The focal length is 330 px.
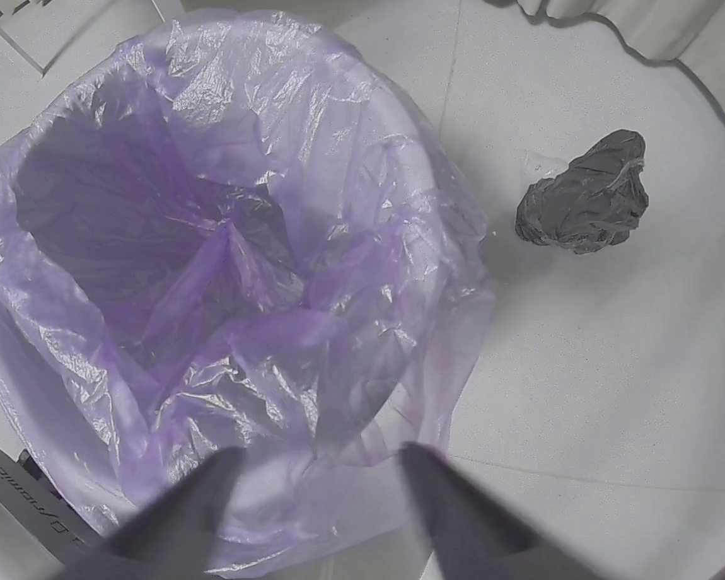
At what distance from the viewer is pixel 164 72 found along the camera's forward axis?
0.450ft

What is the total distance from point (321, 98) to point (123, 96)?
121 mm

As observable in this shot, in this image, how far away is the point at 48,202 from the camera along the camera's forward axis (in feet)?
0.451

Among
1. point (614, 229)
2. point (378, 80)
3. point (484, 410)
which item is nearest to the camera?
point (378, 80)

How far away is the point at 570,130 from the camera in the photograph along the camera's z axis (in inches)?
15.07

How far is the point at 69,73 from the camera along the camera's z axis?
39.5 cm

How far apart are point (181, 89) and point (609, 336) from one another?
460 mm

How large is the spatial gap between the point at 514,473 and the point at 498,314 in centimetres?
17.0

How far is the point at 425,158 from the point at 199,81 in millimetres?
127

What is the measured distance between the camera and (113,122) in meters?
0.144

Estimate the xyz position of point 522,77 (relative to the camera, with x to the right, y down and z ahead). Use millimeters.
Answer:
(239, -300, 400)

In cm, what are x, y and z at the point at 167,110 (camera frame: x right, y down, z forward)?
(-10.9, -10.4, 15.1)

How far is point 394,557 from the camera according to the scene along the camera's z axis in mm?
290

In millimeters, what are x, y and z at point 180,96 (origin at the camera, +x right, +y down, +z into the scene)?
(-97, -108, 145)

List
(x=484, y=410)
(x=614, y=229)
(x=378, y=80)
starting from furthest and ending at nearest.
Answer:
(x=484, y=410) > (x=614, y=229) > (x=378, y=80)

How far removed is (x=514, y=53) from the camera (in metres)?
0.410

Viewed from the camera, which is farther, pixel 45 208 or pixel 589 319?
pixel 589 319

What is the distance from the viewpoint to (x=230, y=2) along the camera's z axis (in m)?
0.423

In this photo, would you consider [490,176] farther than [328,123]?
Yes

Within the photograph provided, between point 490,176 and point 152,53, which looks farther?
point 490,176

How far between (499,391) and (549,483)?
0.414 feet

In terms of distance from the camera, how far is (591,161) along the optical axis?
0.792ft

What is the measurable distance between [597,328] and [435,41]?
0.435 meters
